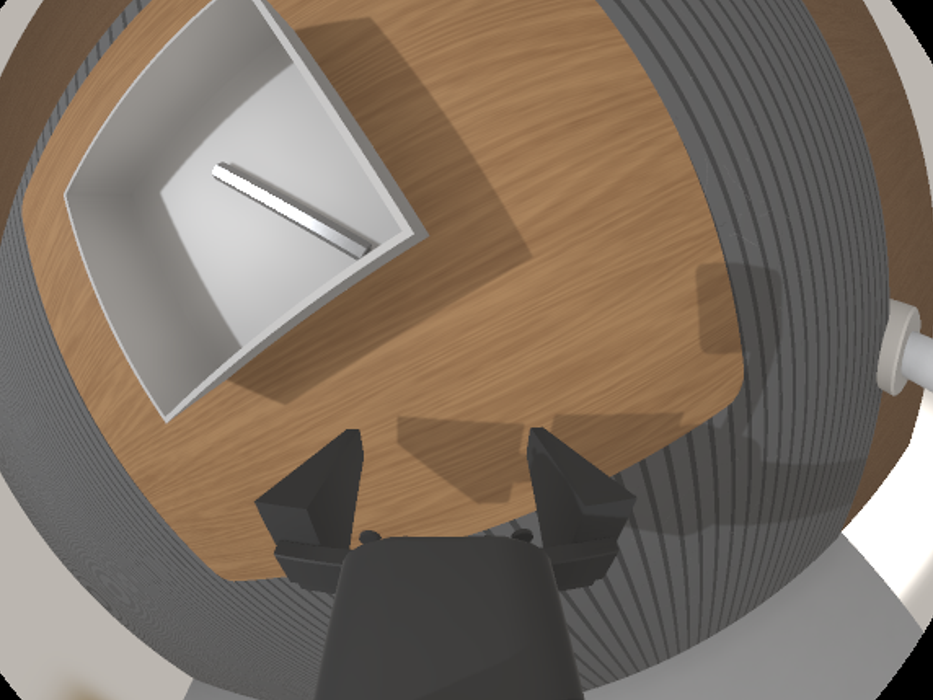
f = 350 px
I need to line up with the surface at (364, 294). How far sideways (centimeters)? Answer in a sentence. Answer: I need to move sideways to line up with the surface at (364, 294), and the move is 3.2 cm left.
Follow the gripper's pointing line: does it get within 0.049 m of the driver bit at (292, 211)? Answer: No
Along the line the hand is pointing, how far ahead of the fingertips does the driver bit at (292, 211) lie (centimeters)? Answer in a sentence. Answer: Projected onto the approach axis, the distance from the fingertips to the driver bit at (292, 211) comes to 1.7 cm.
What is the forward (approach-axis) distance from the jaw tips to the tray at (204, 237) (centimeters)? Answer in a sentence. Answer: The axial distance from the jaws to the tray at (204, 237) is 2.6 cm.
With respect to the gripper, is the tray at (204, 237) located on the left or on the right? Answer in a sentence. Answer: To center on the tray at (204, 237), the arm must translate left.
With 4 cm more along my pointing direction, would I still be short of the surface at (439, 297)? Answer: No
